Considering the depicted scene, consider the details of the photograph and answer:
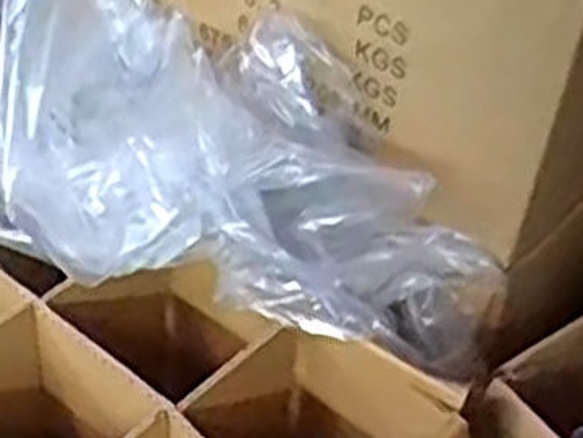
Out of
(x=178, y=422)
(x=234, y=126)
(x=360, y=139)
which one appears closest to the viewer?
(x=178, y=422)

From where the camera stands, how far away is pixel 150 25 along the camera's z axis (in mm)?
762

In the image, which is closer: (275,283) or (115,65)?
(275,283)

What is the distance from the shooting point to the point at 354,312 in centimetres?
62.5

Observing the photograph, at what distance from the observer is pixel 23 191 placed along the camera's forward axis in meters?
0.535

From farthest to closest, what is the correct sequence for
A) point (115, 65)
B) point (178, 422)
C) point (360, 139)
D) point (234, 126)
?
point (115, 65) → point (360, 139) → point (234, 126) → point (178, 422)

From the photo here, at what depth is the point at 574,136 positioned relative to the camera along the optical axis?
3.072 ft

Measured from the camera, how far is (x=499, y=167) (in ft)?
2.202

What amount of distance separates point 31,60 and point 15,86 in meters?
0.018

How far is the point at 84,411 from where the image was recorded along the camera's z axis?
25.73 inches

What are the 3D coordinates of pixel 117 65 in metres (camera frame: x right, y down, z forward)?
(-0.128, -0.112, 0.795)

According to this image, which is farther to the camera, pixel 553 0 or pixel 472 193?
pixel 472 193

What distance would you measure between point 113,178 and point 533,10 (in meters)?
0.241

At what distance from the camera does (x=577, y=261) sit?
1.037 metres

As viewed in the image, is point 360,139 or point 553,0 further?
point 360,139

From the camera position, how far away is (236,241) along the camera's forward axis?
24.68 inches

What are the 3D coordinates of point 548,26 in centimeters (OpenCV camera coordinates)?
(13.8, -10.3, 59.1)

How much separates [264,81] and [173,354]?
0.221 meters

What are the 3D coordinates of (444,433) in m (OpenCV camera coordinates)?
(0.081, 0.113, 0.577)

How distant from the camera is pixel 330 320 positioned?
2.029 feet

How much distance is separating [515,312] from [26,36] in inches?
27.14

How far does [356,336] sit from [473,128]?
0.149 metres

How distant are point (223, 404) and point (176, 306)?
74 mm
